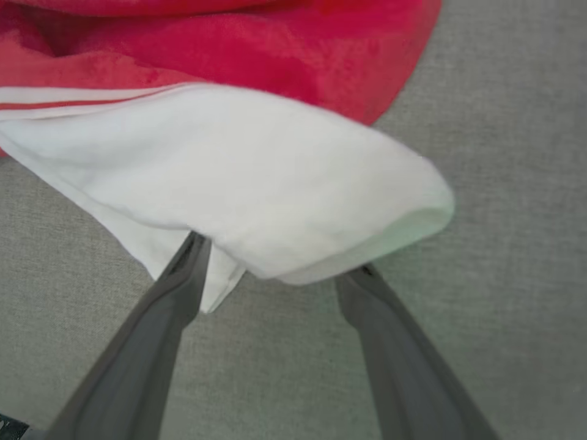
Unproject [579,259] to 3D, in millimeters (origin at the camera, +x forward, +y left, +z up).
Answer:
(123, -111, -15)

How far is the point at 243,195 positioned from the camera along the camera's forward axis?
0.312 feet

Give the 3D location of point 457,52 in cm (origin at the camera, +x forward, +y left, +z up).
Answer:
(12.8, -6.7, 7.0)

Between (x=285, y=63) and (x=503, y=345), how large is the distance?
14.2cm

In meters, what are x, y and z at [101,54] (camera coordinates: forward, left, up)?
(0.112, 0.077, 0.067)

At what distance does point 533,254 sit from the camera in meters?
0.12

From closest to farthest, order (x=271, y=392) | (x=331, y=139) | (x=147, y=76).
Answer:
(x=331, y=139), (x=147, y=76), (x=271, y=392)

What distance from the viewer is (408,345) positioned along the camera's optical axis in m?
0.07

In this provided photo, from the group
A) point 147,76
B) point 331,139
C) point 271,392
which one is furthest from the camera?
point 271,392

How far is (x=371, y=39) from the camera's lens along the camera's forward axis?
4.70 inches

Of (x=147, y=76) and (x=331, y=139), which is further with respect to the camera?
(x=147, y=76)

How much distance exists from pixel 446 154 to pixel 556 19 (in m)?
0.07

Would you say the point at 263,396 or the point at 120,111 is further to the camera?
the point at 263,396

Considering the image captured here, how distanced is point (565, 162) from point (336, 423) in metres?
0.14

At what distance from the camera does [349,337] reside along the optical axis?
13.0 cm

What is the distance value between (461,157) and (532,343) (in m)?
0.08

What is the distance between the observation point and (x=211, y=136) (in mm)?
97

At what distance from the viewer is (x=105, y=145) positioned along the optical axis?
10.2 centimetres

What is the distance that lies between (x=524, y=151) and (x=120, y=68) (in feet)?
0.54

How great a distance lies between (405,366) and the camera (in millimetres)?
65

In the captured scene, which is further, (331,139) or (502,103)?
(502,103)

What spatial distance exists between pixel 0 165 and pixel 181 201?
128 mm

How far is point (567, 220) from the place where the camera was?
0.12m
